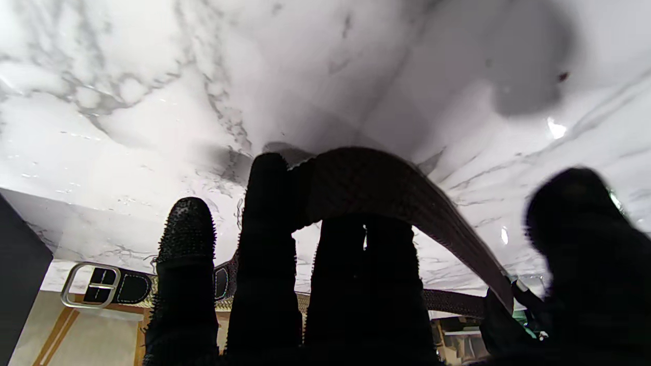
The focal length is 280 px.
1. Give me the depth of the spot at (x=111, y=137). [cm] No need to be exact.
12
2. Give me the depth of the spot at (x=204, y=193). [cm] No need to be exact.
16
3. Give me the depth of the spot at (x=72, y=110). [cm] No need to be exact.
11
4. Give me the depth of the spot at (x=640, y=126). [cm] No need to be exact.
12
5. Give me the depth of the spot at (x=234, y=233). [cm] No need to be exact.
22
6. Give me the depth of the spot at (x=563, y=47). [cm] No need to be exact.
9
